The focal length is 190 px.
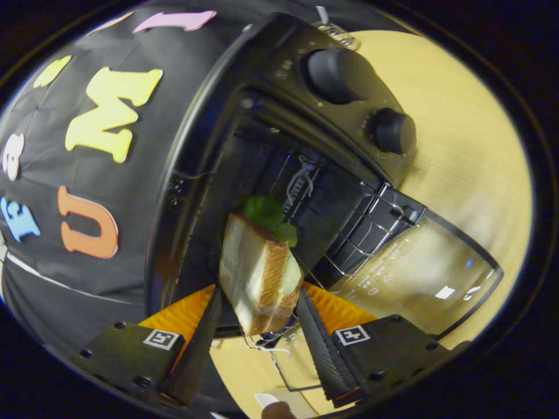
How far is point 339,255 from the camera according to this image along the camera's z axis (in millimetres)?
186

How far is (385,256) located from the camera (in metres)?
0.157

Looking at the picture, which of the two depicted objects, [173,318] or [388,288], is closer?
[173,318]

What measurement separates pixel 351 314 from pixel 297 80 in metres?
0.145

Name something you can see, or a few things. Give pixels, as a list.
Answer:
- sandwich (257, 273)
- open toaster oven (286, 145)

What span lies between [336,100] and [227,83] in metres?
0.057

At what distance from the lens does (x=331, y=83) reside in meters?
0.072

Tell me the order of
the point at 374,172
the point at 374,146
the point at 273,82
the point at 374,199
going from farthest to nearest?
1. the point at 374,199
2. the point at 374,172
3. the point at 374,146
4. the point at 273,82

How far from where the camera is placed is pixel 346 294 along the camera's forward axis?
173 mm

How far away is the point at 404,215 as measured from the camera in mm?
141

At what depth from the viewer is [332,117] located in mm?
90

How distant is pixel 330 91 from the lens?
0.252 feet

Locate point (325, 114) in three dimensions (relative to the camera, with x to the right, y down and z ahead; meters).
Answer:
(0.027, -0.059, 0.087)

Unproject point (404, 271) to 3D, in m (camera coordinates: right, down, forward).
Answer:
(0.120, 0.064, 0.135)

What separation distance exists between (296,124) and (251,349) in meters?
0.394

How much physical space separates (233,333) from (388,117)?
29.8 cm

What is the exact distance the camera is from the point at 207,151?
0.080 meters

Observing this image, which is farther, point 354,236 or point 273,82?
point 354,236
